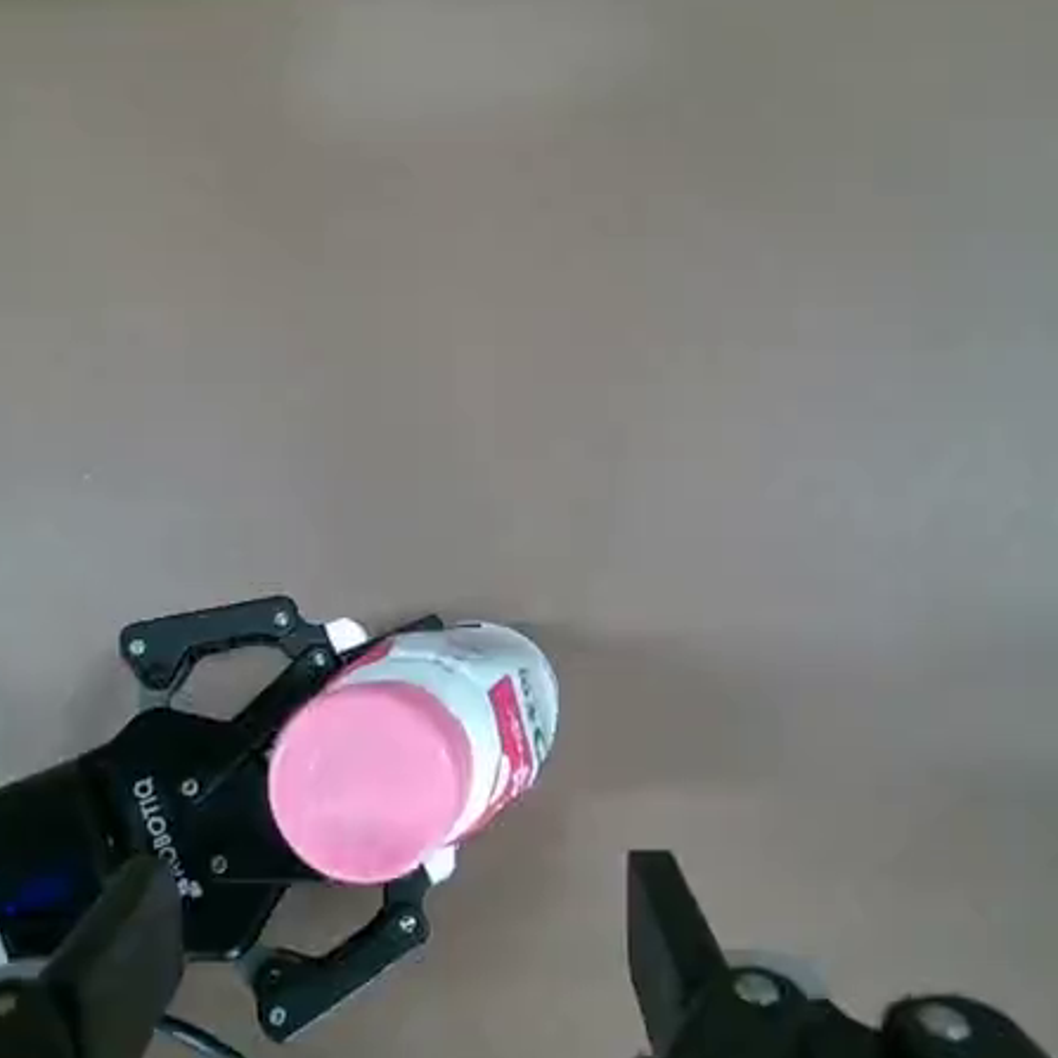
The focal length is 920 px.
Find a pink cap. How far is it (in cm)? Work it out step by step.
Position in the image: (370, 772)
Endpoints: (371, 682), (371, 884)
Size in the image = 884 - 682 = 202 px
Physical size ≈ 4.0 cm
Depth = focal length × physical size / size in the image = 920 × 4.0 / 202 = 18.2 cm
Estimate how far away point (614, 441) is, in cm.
38.6
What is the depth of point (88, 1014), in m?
0.109
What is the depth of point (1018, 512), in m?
0.364
